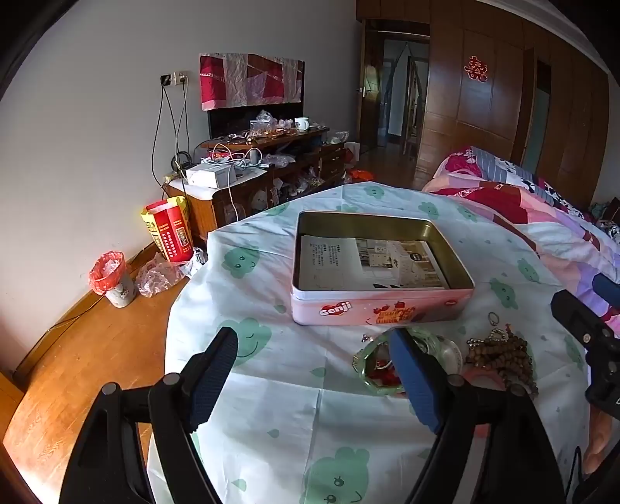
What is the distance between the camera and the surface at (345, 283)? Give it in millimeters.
282 millimeters
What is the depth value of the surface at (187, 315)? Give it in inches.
9.2 inches
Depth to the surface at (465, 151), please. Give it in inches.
52.0 inches
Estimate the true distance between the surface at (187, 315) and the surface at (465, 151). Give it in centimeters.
188.6 centimeters
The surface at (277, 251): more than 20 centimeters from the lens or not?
yep
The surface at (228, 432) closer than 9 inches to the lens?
yep
